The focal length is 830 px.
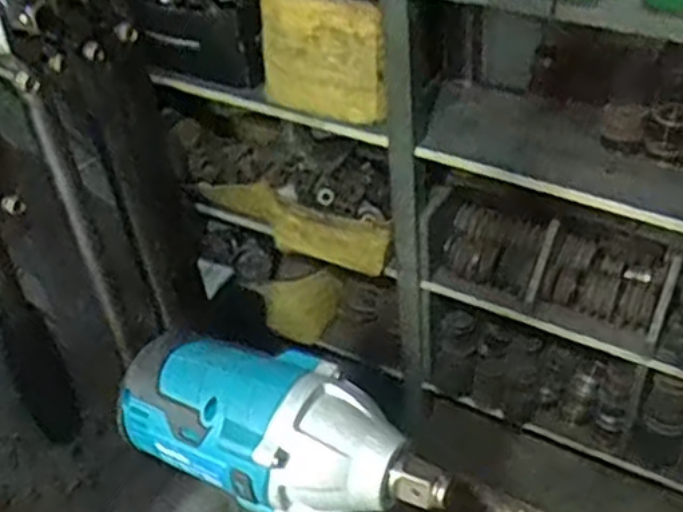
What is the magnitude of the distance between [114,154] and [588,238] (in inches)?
41.96

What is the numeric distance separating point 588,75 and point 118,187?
1.070 m

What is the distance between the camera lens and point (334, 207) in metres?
1.512

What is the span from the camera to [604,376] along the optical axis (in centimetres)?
147.5

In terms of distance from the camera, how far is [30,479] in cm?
55.3

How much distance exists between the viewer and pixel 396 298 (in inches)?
65.06

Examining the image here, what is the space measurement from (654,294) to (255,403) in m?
1.194

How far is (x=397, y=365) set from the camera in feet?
5.787

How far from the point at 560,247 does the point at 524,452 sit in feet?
1.718

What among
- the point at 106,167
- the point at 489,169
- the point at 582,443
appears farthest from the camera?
the point at 582,443

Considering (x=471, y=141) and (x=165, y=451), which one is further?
(x=471, y=141)

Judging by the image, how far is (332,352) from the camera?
1811 mm

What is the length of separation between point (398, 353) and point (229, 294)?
0.375m

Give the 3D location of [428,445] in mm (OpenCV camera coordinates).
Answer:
(197, 429, 1838)

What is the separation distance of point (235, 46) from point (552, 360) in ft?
2.657

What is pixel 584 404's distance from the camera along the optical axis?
1.564 meters

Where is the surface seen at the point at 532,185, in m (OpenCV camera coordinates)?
(0.298, -0.110, 1.278)

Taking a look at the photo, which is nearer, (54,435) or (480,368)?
(54,435)

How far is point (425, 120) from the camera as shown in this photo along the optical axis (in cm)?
137.7

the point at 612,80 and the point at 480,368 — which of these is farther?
the point at 480,368

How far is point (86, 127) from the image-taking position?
0.499m

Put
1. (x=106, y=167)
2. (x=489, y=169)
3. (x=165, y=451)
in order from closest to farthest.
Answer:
(x=165, y=451)
(x=106, y=167)
(x=489, y=169)

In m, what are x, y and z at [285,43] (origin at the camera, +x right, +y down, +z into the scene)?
(-0.087, -0.337, 1.352)
